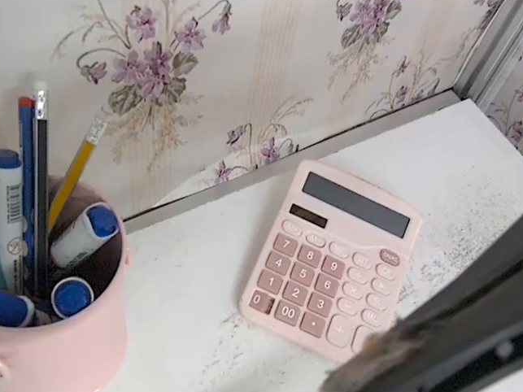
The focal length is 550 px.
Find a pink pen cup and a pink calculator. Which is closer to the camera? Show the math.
Pink pen cup: at (45, 368), depth ≈ 30.5 cm
Pink calculator: at (321, 289), depth ≈ 44.3 cm
Depths: 30.5 < 44.3
Closer to the camera: pink pen cup
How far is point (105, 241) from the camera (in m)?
0.311
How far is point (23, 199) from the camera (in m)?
0.306
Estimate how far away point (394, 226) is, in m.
0.478
